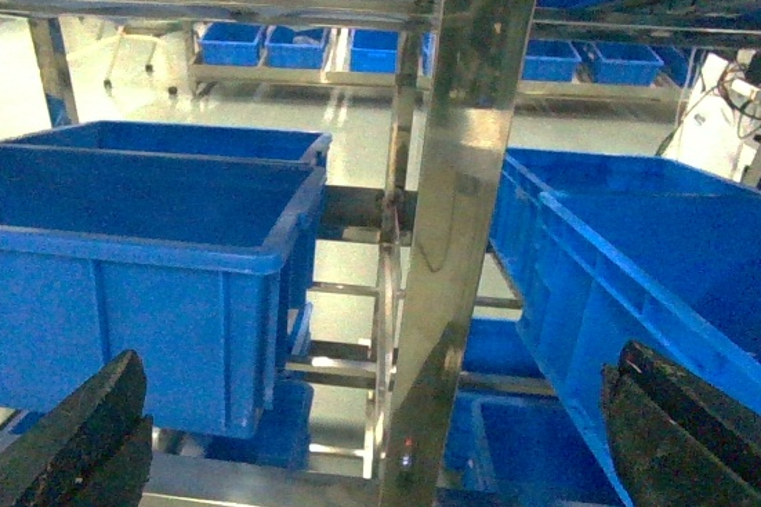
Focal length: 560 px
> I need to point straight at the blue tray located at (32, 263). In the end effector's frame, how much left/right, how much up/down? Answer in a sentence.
To center the blue tray located at (32, 263) on the tool axis, the gripper moves 23.4 cm to the left and 15.8 cm down.
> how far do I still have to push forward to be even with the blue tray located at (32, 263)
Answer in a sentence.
The blue tray located at (32, 263) lies ahead of the gripper tips, along the gripper axis, by 28.4 cm.
